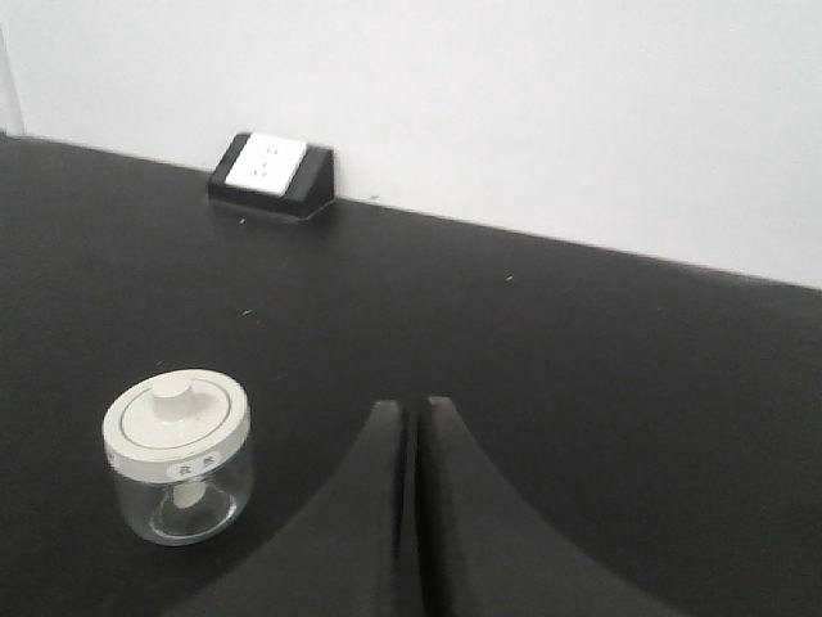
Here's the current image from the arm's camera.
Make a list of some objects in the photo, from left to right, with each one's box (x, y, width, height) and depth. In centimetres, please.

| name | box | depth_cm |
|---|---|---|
| clear jar with white lid | [103, 369, 150, 176] | 35.2 |
| black box | [208, 132, 127, 88] | 82.1 |

